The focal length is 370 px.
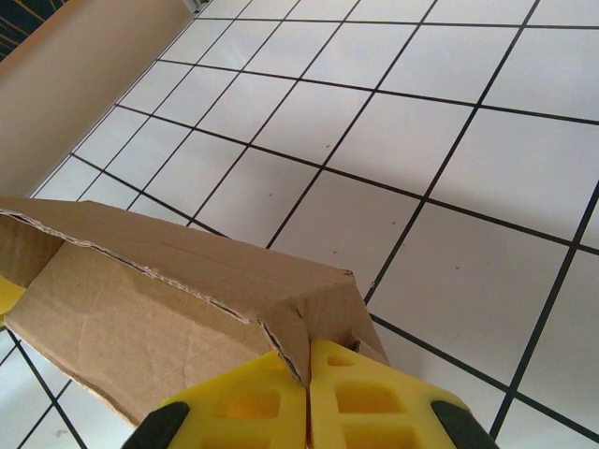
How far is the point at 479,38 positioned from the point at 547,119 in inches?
4.71

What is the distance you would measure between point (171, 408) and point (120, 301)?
0.101 m

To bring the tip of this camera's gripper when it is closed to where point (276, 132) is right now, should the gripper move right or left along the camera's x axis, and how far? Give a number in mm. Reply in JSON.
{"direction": "left", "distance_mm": 26}

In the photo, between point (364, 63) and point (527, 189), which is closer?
point (527, 189)

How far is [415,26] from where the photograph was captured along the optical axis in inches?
15.39

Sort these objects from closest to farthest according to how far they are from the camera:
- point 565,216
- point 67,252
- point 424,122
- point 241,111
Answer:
point 67,252 < point 565,216 < point 424,122 < point 241,111

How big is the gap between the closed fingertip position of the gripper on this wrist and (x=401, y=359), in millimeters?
162

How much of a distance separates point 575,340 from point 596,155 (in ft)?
0.431

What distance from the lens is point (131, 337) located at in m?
0.142

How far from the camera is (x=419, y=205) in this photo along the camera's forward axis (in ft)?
0.932

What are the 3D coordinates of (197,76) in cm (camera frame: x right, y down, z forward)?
(-14.2, -21.3, 51.4)

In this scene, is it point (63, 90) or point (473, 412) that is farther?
point (63, 90)

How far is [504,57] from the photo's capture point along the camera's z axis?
32.5cm

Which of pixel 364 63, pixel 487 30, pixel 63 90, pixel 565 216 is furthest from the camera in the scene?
pixel 63 90

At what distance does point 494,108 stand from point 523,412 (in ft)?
0.749

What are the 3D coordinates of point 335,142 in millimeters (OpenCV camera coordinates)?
(34, -81, 351)

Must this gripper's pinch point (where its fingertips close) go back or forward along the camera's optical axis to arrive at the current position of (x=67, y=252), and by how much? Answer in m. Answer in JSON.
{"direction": "forward", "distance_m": 0.071}

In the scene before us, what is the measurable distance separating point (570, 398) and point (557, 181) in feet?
0.463

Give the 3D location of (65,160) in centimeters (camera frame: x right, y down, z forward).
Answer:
(-34.3, -10.0, 53.9)

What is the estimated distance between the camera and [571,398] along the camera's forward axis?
19.4 centimetres

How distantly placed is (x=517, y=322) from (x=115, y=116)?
22.35 inches

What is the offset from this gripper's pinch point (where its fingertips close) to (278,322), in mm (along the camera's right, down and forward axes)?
(-6, -16, -19)

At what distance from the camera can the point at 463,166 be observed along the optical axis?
28.6cm

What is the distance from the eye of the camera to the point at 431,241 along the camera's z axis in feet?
0.871

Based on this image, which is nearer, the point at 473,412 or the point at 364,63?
the point at 473,412

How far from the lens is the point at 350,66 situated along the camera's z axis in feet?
1.308

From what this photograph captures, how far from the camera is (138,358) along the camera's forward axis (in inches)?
5.43
